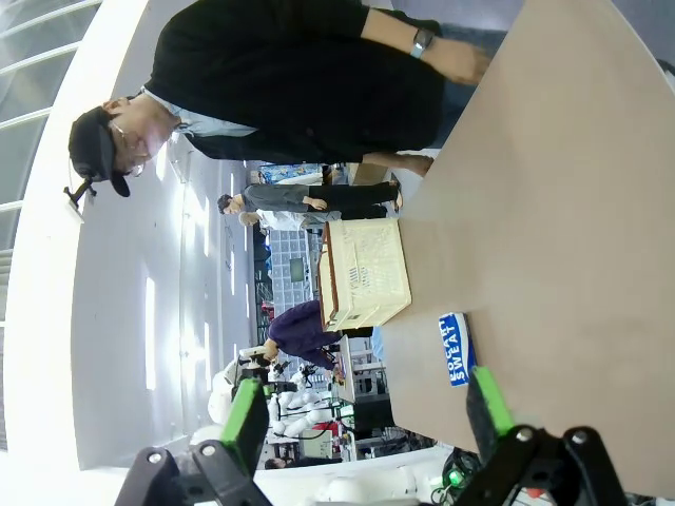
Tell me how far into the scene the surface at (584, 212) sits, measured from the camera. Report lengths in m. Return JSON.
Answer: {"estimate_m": 0.371}
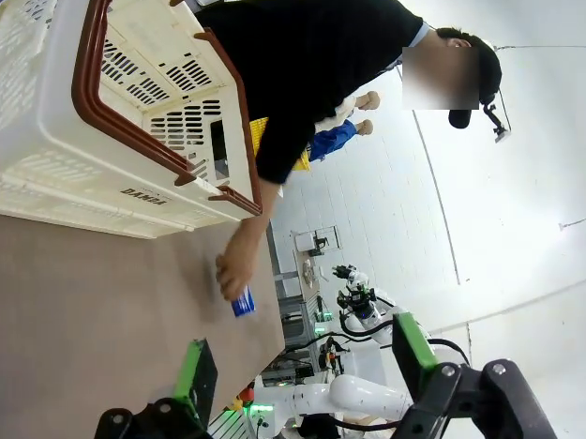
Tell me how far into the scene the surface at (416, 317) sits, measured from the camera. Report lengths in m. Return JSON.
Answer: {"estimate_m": 4.306}
